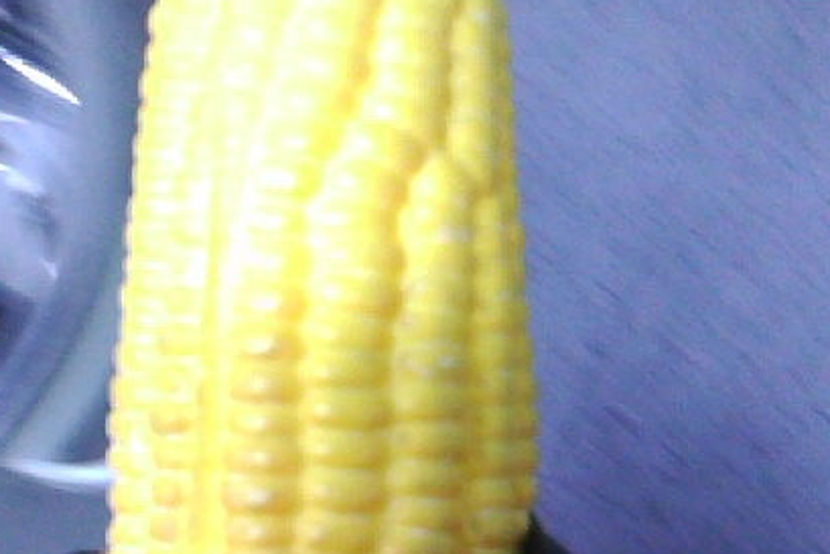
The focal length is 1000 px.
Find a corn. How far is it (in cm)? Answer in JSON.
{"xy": [323, 427], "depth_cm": 9.1}
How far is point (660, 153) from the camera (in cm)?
37.0
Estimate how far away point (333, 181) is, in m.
0.10
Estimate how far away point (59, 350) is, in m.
0.22
